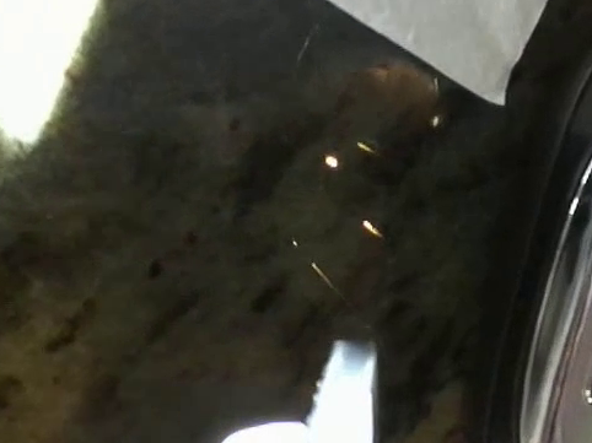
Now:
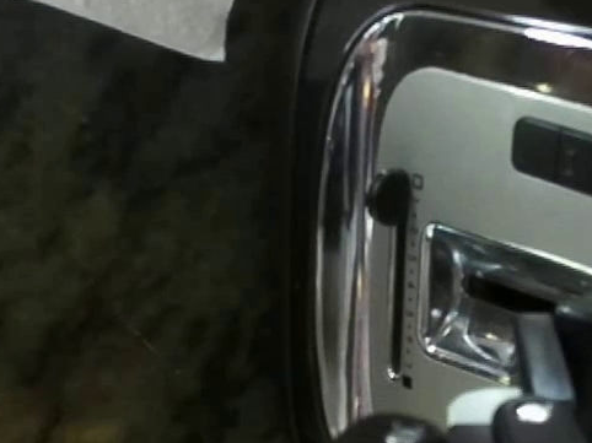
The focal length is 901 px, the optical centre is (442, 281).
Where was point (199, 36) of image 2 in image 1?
[489, 80]
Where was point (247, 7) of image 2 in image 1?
[526, 61]
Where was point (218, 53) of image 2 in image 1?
[500, 97]
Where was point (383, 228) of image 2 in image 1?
out of view
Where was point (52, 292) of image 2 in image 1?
[323, 273]
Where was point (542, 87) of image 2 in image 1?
out of view
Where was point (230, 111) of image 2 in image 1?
[491, 146]
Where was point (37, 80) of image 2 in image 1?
[358, 96]
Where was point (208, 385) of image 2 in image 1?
[414, 378]
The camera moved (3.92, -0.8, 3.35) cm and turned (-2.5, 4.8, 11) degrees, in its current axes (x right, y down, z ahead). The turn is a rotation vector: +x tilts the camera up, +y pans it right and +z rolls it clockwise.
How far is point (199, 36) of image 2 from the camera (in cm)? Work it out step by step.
Same point in image 1: (489, 80)
Lens distortion: small
With the camera's turn undone = (489, 80) rotated by (2.5, -4.8, -11) degrees = (371, 40)
Parallax in x = 371 - 199 = 172 px
Pixels from centre = 371 - 442 = -71 px
Depth = (focal length · move right - pixels from centre · move ahead) / parallax = (901 · 3.92 - (-71) · 3.35) / 172 = (3531.92 - (-237.85)) / 172 = 3769.77 / 172 = 21.9 cm
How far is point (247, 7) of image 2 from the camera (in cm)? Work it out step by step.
Same point in image 1: (526, 61)
Lens distortion: small
With the camera's turn undone = (526, 61) rotated by (2.5, -4.8, -11) degrees = (404, 15)
Parallax in x = 404 - 247 = 157 px
Pixels from centre = 404 - 442 = -38 px
Depth = (focal length · move right - pixels from centre · move ahead) / parallax = (901 · 3.92 - (-38) · 3.35) / 157 = (3531.92 - (-127.3)) / 157 = 3659.22 / 157 = 23.3 cm
